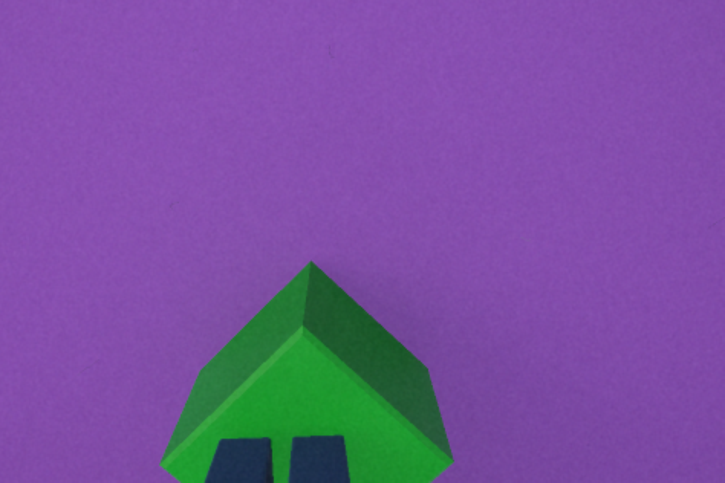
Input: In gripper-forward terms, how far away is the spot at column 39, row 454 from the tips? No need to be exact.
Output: The approach-axis offset between the TCP and the spot at column 39, row 454 is 0.04 meters.
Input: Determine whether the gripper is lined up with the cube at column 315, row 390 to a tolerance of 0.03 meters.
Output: Yes.
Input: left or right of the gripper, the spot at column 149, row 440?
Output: To reach the spot at column 149, row 440, the hand has to go left.
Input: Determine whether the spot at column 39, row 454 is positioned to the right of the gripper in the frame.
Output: No.
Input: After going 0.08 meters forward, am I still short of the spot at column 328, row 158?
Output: No.
